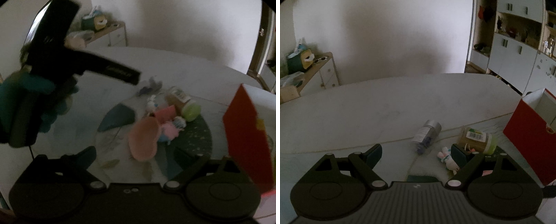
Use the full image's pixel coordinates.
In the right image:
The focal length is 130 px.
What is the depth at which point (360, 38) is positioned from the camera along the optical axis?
0.84 metres

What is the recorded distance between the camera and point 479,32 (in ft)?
7.49

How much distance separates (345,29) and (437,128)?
1.05 m

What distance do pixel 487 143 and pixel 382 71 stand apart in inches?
42.85

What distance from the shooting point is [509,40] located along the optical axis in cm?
152.9

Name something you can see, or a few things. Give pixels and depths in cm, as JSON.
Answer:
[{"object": "white table", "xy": [383, 107], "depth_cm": 36.4}, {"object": "silver capped bottle", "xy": [427, 136], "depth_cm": 24.7}]

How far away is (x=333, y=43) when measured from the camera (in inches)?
30.62

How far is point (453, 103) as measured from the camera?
38.3 cm

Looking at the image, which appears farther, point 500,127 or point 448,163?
point 500,127

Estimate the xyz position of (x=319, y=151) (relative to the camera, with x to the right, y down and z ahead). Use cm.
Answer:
(-23.5, 8.7, 23.8)

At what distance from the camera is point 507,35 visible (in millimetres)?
1601

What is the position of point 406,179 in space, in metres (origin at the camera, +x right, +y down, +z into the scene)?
(-0.018, 0.115, 0.213)

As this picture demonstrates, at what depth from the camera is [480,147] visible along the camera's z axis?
0.23 meters

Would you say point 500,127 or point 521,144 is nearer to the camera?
point 521,144

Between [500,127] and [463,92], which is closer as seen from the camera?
[500,127]

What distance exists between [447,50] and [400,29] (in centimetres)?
49.2

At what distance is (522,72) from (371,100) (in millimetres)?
2264

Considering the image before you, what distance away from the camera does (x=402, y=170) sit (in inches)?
8.89
